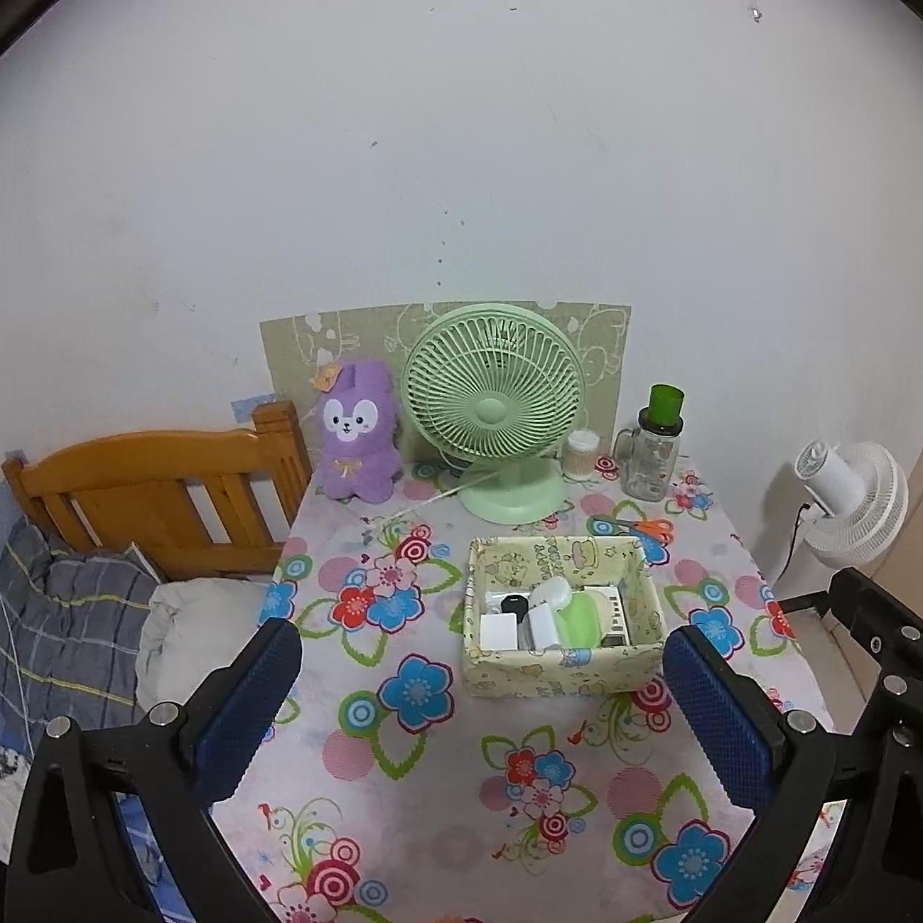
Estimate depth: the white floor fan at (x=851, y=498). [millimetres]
Estimated at 655 mm.
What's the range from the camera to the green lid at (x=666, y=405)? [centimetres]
The depth is 59.1 cm.
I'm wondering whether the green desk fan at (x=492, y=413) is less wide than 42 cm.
yes
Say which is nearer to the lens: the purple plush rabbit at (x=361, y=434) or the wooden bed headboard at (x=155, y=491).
I'd say the purple plush rabbit.
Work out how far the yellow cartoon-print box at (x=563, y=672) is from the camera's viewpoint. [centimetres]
38.9 cm from the camera.
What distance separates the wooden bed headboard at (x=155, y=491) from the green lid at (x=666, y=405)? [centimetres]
Estimated: 98.8 cm.
